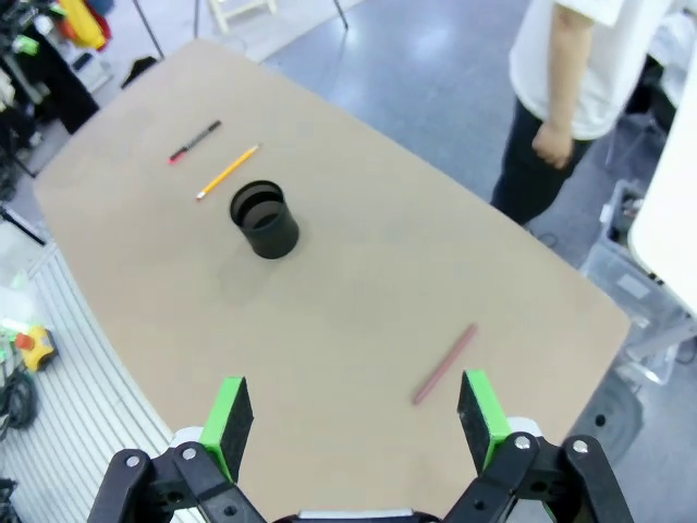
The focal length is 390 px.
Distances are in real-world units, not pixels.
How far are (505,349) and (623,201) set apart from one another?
1.333 m

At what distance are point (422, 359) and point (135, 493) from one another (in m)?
0.483

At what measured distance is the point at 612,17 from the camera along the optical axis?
42.5cm

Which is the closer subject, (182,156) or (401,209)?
(401,209)

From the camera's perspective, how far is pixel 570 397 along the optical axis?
48.4cm

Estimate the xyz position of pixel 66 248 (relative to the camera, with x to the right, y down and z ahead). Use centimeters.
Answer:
(-58.5, -4.8, 67.4)

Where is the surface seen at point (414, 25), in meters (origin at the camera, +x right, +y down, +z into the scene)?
(0.424, -1.598, 2.200)

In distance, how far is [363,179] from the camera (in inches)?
25.67

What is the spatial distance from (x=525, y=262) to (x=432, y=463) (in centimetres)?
32.6

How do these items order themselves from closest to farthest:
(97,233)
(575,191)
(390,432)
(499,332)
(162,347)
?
(390,432)
(499,332)
(162,347)
(97,233)
(575,191)

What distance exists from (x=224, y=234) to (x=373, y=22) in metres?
2.295

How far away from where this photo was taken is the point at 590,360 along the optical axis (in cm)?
49.9

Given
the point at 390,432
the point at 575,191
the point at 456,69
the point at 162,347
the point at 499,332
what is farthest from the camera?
the point at 456,69

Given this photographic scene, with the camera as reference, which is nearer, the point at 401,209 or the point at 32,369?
the point at 401,209

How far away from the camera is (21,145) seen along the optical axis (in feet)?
6.920

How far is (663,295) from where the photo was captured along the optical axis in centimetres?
124.0

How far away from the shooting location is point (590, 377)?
49.0 centimetres

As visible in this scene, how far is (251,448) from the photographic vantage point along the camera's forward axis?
1.661 ft

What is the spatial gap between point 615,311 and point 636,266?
103.5 cm

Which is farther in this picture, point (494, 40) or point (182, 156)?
point (494, 40)

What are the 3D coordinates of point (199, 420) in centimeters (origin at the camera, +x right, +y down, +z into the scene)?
(-22.0, 21.8, 52.8)

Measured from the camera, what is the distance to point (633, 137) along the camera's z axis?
170.3cm

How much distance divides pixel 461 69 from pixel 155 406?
7.269 feet
